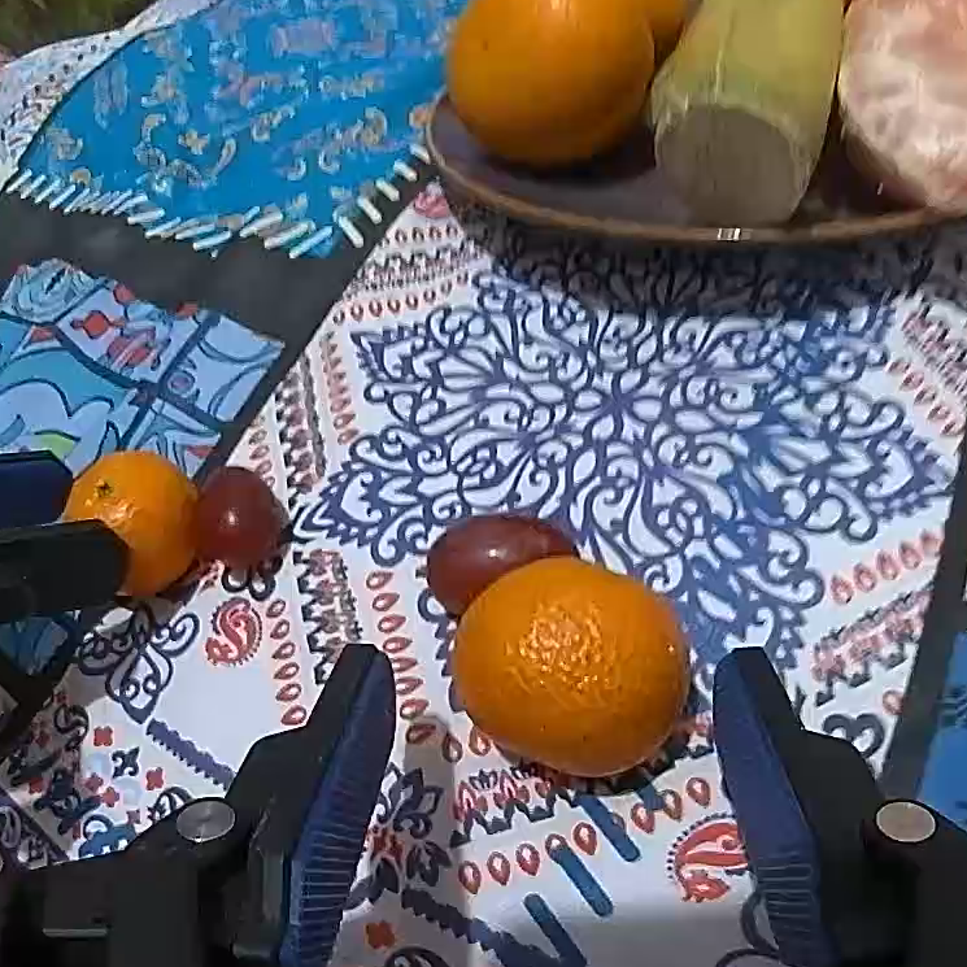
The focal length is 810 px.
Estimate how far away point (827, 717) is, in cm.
12.8
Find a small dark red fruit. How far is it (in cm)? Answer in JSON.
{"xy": [480, 548], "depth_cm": 14.6}
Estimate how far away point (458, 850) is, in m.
0.124
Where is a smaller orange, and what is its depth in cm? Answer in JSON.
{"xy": [134, 496], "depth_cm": 15.8}
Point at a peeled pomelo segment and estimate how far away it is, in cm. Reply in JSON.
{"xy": [942, 121], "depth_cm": 14.8}
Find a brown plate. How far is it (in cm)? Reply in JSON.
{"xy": [618, 197], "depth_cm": 20.6}
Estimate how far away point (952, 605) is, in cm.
13.4
